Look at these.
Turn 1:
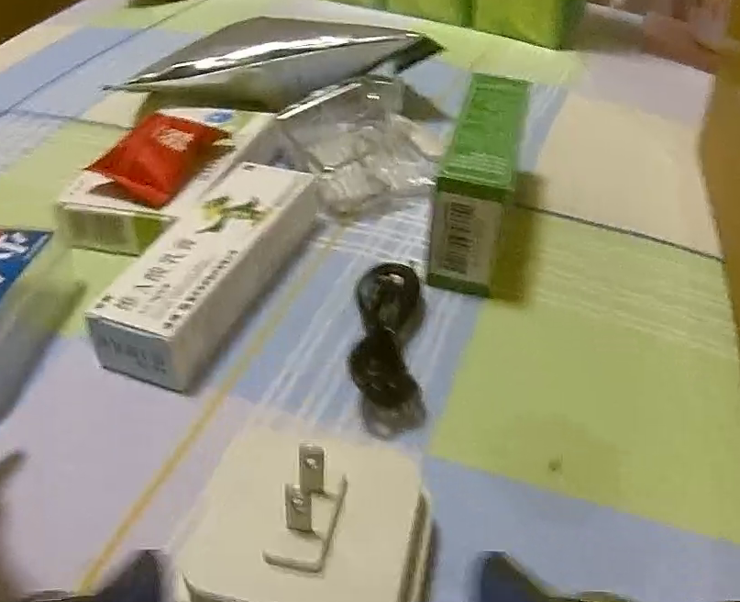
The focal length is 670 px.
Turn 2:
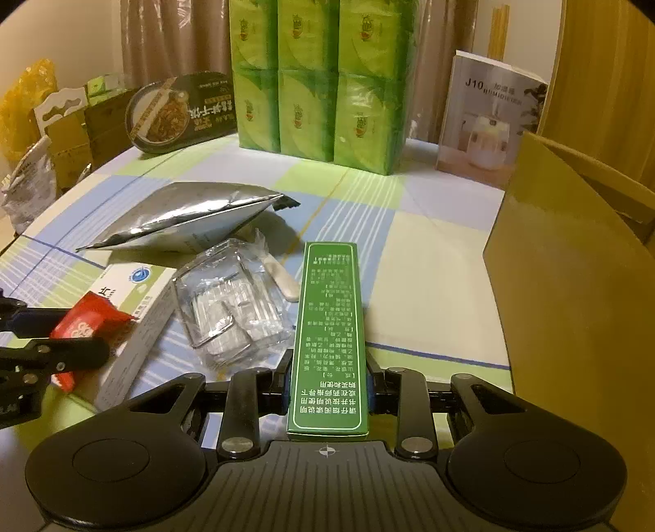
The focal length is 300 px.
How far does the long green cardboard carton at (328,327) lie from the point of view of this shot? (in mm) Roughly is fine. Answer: 121
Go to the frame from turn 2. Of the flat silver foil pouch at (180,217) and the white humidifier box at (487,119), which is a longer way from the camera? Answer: white humidifier box
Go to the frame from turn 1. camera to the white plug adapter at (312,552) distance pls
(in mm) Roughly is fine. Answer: 152
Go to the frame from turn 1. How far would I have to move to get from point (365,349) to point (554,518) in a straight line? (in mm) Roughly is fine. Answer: 87
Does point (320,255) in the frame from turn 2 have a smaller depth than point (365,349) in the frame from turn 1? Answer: Yes.
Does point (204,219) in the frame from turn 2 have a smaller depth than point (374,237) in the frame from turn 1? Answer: Yes.
